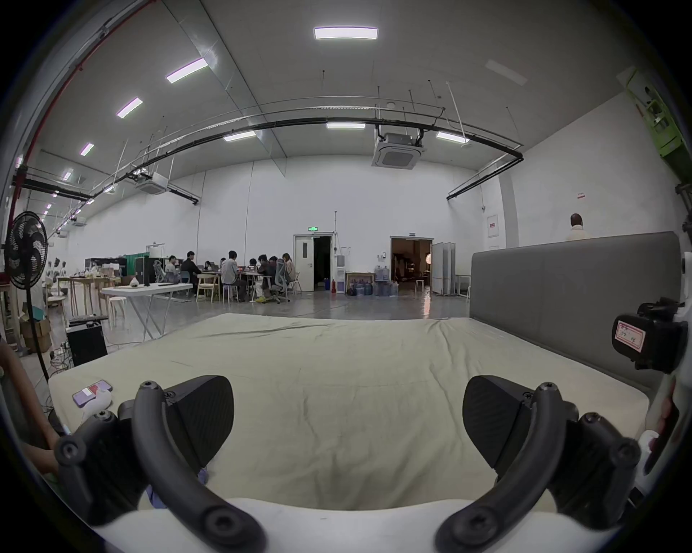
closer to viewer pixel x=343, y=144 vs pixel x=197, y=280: Pixel x=197, y=280.
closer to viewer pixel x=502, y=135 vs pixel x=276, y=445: Pixel x=276, y=445.
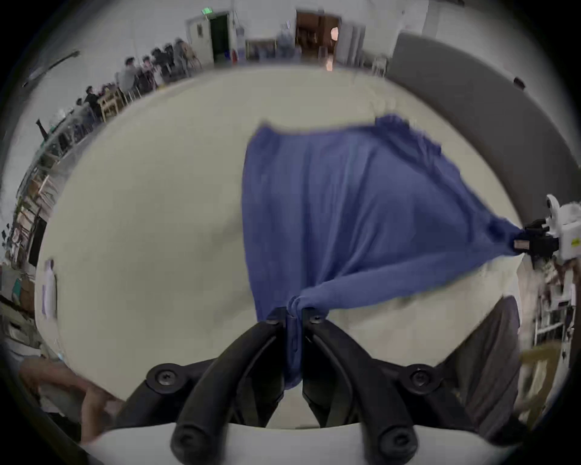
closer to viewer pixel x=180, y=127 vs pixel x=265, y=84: Pixel x=180, y=127.
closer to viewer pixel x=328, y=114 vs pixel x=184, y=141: Pixel x=184, y=141.
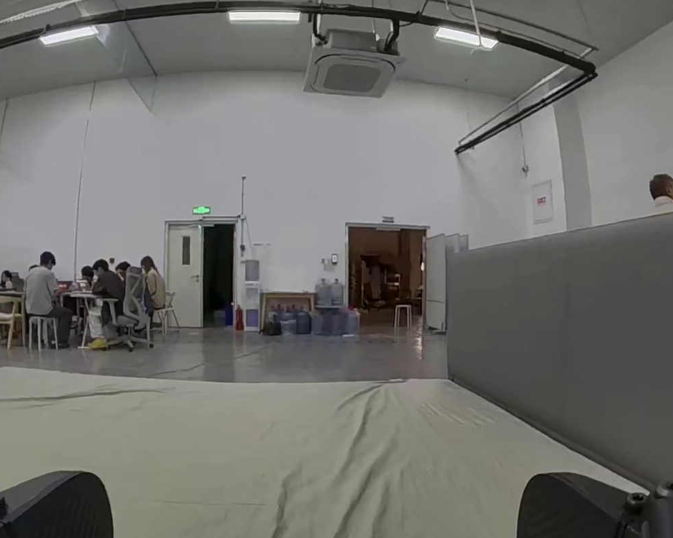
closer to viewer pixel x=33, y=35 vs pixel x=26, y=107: Pixel x=33, y=35.
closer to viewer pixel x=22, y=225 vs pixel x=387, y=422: Pixel x=387, y=422.
